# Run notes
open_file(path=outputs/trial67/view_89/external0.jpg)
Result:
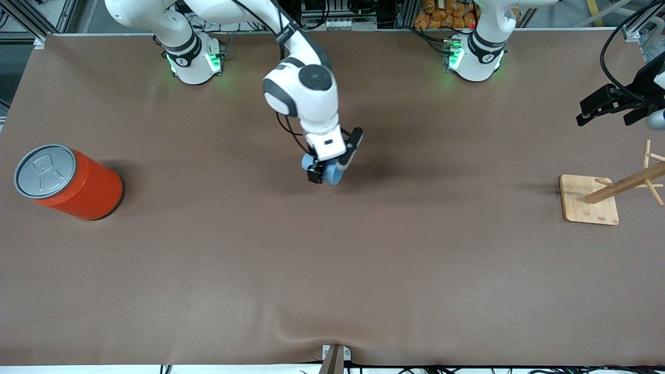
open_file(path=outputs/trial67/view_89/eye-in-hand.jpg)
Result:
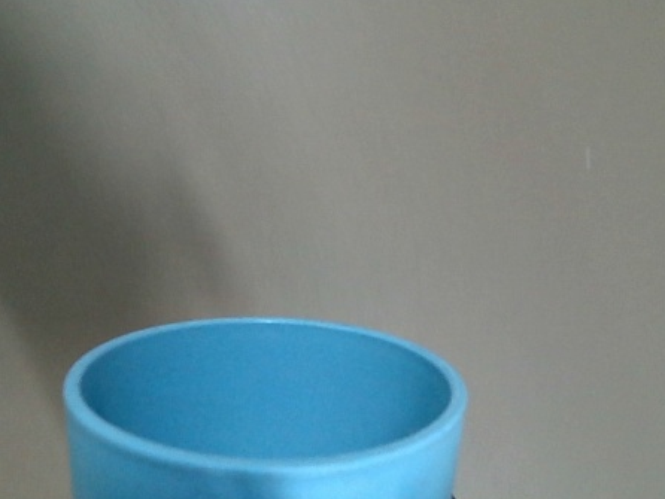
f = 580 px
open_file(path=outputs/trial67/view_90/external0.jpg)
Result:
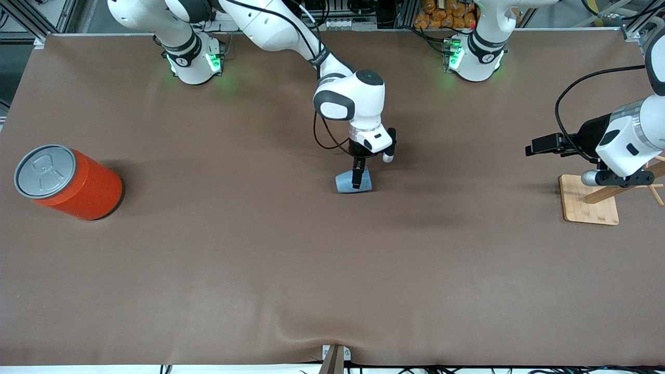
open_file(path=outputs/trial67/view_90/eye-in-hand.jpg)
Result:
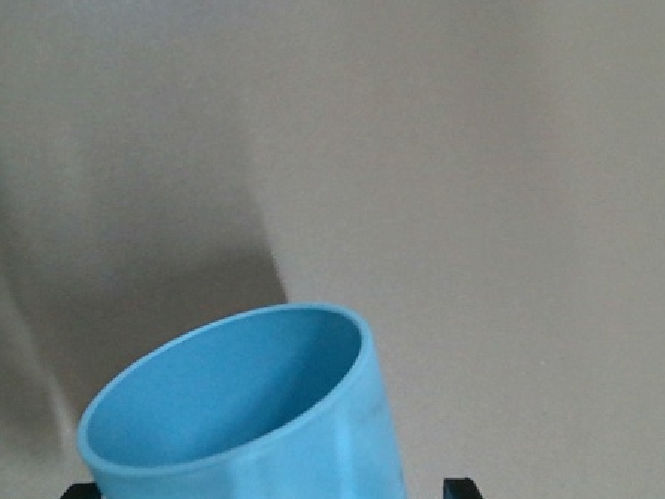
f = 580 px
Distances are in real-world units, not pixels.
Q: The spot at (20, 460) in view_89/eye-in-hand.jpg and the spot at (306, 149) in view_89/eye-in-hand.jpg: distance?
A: Roughly 0.206 metres in a straight line.
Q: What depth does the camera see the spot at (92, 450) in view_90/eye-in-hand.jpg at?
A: The spot at (92, 450) in view_90/eye-in-hand.jpg sits about 0.129 metres away.
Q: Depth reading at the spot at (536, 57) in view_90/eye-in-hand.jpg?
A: Looks like 0.236 metres.
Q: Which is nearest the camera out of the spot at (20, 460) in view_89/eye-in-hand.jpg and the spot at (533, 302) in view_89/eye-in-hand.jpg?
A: The nearer one is the spot at (20, 460) in view_89/eye-in-hand.jpg.
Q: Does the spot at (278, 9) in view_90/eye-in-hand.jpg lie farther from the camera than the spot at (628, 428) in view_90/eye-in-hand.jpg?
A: No
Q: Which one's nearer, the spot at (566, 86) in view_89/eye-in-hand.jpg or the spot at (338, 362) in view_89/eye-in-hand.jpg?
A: Closer: the spot at (338, 362) in view_89/eye-in-hand.jpg
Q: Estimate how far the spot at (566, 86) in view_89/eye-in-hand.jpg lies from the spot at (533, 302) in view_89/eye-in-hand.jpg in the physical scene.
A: Straight line: 0.118 metres.
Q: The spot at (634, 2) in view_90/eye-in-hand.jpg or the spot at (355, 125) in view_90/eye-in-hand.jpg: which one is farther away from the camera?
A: The spot at (634, 2) in view_90/eye-in-hand.jpg is more distant.
